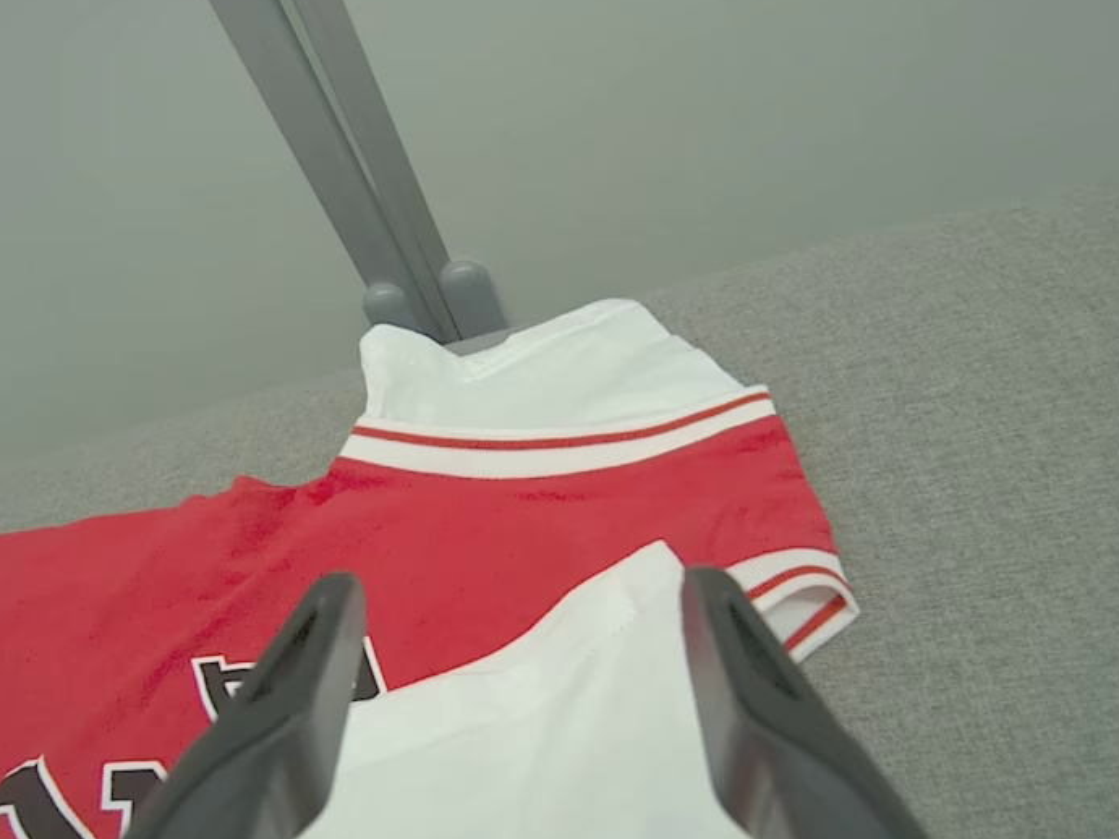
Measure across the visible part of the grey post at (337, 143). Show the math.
Actual size: about 7.6 cm
Endpoints: (299, 163), (391, 116)
Size in pixels = sqrt((391 - 299)^2 + (163 - 116)^2) = 103 px
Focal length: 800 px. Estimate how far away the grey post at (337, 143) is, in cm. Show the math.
Depth = focal length * actual size / size in pixels = 800 * 7.6 / 103 = 59.0 cm
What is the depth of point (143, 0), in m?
0.49
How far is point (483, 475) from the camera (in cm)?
28.8
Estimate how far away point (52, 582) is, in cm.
33.8
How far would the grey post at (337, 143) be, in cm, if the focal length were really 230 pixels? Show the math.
Depth = focal length * actual size / size in pixels = 230 * 7.6 / 103 = 17.0 cm
